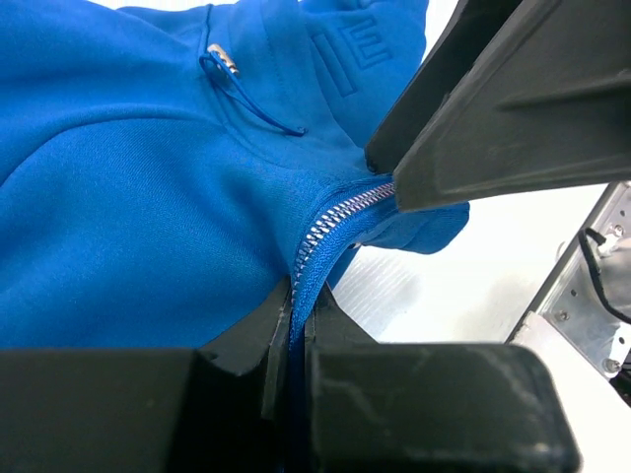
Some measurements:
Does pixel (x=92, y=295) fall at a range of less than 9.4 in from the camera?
yes

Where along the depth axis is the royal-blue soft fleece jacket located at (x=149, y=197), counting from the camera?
roughly 7.2 in

